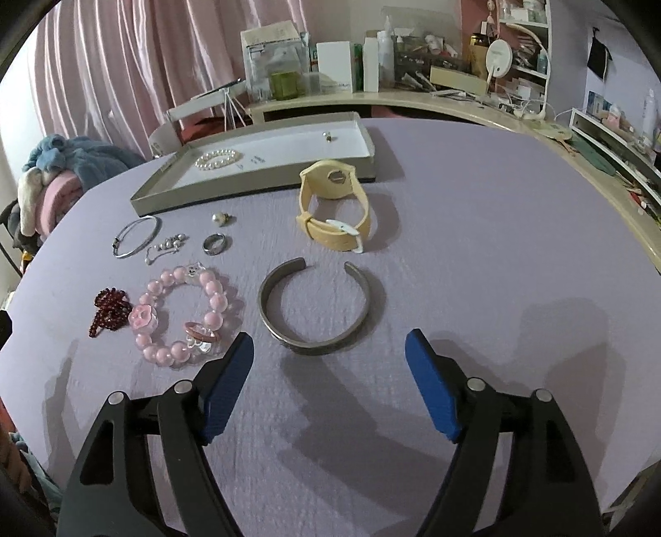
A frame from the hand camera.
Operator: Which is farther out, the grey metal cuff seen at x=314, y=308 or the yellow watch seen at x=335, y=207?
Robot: The yellow watch
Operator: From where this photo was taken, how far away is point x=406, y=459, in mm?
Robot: 90mm
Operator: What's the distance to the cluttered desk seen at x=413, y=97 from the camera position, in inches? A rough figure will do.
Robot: 24in
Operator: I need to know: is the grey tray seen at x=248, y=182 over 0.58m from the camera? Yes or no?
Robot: No
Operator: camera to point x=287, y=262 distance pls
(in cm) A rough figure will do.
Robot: 17cm
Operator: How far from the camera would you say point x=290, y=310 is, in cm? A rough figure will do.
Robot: 15cm
